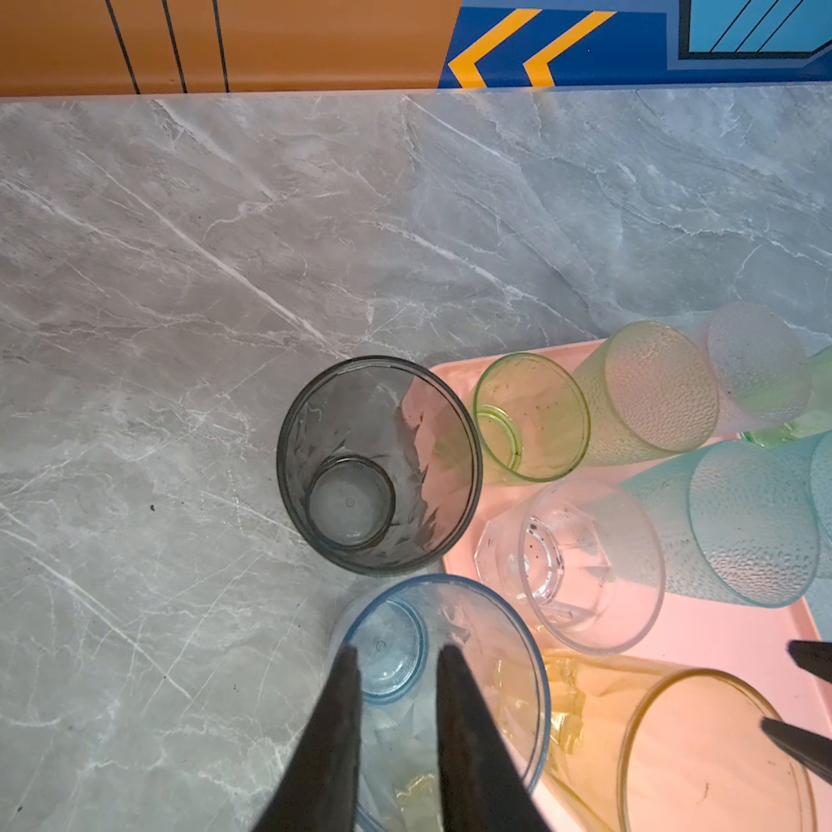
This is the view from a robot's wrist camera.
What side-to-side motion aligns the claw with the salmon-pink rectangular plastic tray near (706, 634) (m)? Maybe 0.221 m right.
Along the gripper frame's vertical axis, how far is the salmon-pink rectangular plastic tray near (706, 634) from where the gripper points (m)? Move 0.203 m down.
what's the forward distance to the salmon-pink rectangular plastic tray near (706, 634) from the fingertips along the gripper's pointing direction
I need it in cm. Estimated 17.1 cm.
